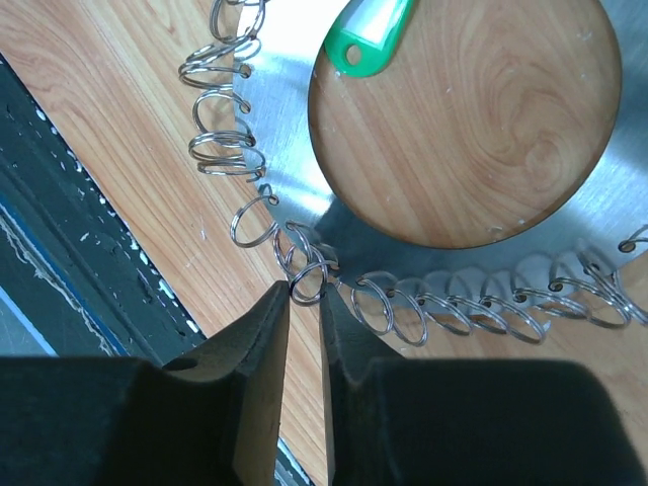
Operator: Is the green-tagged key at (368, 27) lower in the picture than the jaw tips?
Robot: no
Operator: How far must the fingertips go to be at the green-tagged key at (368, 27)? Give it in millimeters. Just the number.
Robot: 91
